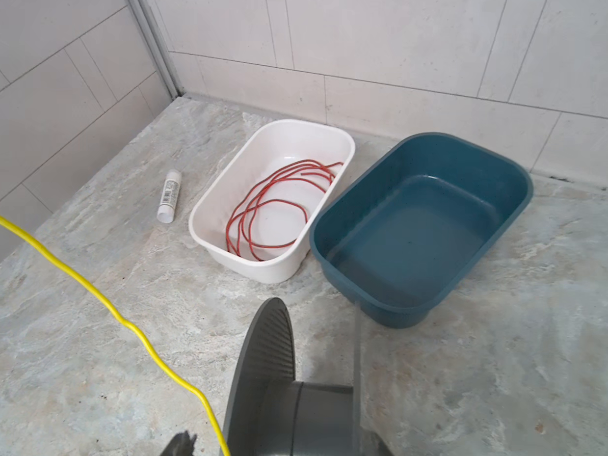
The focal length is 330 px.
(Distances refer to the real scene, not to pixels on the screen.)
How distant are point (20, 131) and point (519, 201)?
78.0 centimetres

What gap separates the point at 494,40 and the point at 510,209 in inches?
7.54

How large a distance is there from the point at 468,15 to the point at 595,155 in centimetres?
23.3

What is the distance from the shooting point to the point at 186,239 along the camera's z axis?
1.645ft

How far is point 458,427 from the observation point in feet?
1.034

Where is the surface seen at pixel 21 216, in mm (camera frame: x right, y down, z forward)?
(-547, -20, 596)

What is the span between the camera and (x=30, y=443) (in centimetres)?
34.1

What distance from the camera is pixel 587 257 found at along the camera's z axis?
40.9 centimetres

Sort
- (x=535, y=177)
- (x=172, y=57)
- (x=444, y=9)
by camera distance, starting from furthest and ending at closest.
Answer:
(x=172, y=57) → (x=535, y=177) → (x=444, y=9)

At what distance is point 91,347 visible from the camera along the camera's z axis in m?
0.408

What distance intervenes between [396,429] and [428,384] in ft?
0.180

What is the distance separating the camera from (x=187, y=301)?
0.433m

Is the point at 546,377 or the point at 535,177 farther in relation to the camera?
the point at 535,177

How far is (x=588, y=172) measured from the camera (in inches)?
19.21

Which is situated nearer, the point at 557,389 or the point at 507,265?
the point at 557,389

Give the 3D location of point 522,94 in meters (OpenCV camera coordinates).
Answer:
(0.273, -0.153, 0.468)

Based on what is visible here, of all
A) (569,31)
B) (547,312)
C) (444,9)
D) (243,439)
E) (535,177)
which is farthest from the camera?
(535,177)

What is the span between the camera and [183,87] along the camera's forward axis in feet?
2.657

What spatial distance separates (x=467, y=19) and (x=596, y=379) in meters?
0.394

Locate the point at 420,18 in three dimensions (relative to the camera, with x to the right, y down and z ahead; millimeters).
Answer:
(145, -247, 470)

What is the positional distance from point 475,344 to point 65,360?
1.658ft

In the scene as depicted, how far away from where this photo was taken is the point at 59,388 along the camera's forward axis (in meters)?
0.379

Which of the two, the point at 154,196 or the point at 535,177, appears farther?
the point at 154,196
